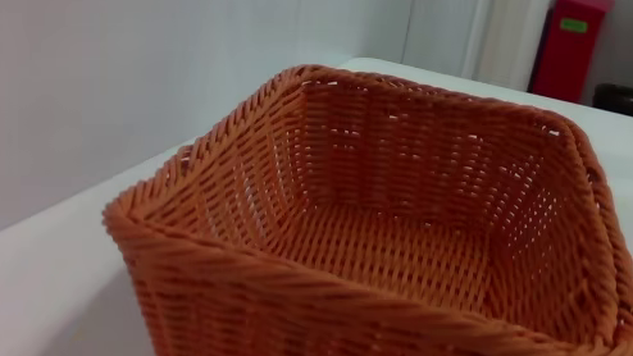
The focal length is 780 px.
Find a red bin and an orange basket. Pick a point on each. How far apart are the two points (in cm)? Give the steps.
Red bin: pixel (570, 42), depth ≈ 255.8 cm
Orange basket: pixel (381, 272), depth ≈ 45.2 cm
Gap in the image plane ≈ 90.1 cm
Depth gap = 255.8 − 45.2 = 210.6 cm
Distance = √(gap in the image plane² + depth gap²) = √(90.1² + 210.6²) = 229.1 cm
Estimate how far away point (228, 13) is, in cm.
62.1
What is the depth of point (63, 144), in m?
0.486
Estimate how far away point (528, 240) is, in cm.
45.7
